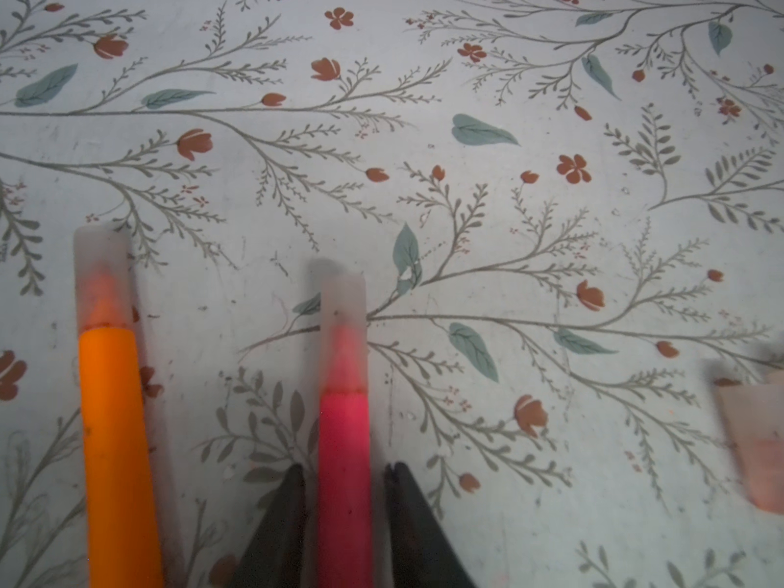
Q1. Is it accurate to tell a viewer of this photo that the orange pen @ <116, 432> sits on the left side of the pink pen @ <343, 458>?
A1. yes

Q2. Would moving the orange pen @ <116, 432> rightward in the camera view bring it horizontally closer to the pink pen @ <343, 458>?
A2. yes

